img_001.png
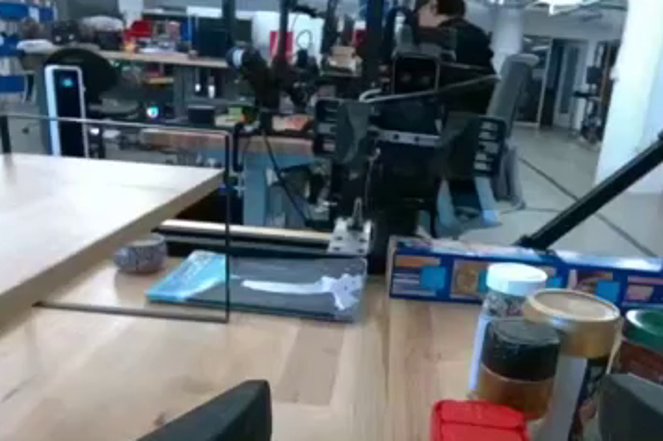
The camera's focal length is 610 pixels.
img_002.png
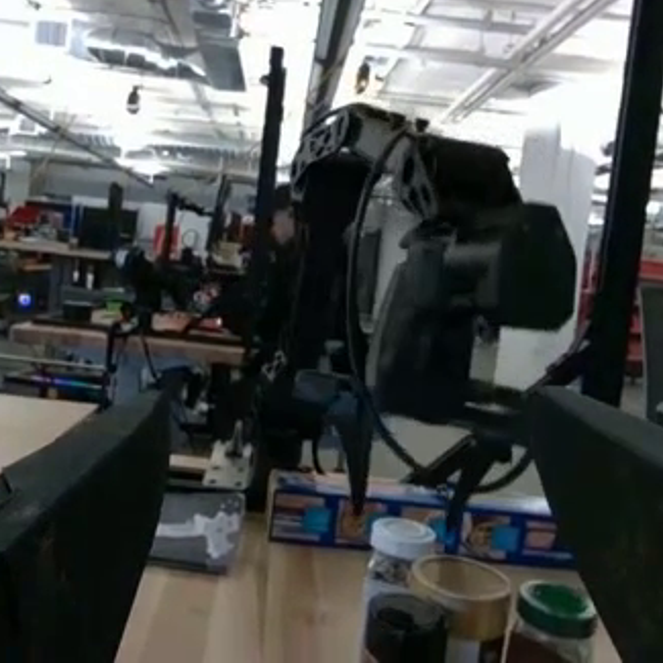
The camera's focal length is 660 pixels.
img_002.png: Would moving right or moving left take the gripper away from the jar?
Left.
